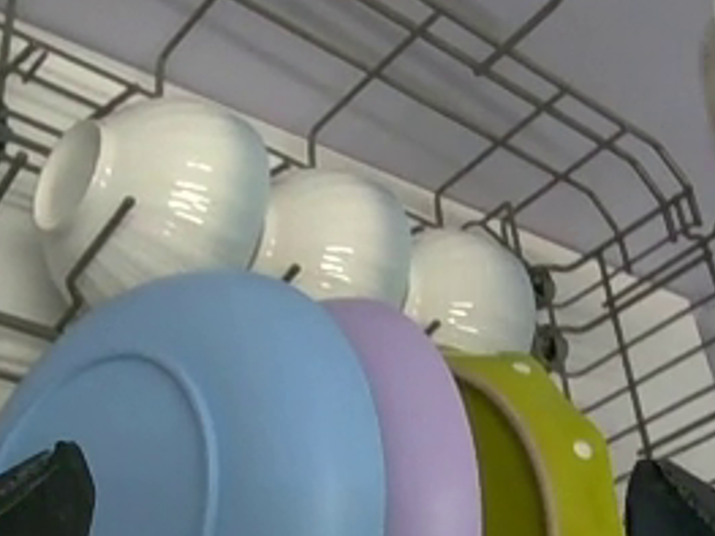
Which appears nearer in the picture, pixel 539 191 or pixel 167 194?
pixel 167 194

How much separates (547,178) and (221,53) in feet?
0.828

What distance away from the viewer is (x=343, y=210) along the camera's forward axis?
0.501 meters

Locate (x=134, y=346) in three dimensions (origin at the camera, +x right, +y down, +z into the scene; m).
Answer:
(-0.070, 0.025, 0.339)

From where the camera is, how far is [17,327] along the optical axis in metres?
0.462

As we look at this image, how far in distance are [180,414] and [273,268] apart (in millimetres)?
178

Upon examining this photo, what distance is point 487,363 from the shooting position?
38.7cm

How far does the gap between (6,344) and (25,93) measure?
15.4cm

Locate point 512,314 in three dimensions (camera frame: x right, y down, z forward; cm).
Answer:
(8.0, 2.4, 54.9)

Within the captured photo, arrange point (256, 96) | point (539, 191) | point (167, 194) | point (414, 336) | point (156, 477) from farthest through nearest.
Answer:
point (539, 191)
point (256, 96)
point (167, 194)
point (414, 336)
point (156, 477)

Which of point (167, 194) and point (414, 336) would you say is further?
point (167, 194)

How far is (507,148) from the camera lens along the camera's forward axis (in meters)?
0.703

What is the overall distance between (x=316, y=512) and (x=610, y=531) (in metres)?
0.108

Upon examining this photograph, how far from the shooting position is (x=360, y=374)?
1.003ft

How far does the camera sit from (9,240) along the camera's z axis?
1.654 ft

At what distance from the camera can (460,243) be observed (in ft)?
1.858

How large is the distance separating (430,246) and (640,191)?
273mm

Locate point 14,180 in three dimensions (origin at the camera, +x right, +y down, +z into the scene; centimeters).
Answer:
(-16.4, -4.1, 52.2)

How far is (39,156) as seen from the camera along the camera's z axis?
547 mm

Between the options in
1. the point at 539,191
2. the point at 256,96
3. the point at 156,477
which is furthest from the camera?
the point at 539,191

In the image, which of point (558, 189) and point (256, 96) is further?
point (558, 189)

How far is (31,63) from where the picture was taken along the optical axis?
0.579 m

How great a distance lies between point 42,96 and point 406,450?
357mm
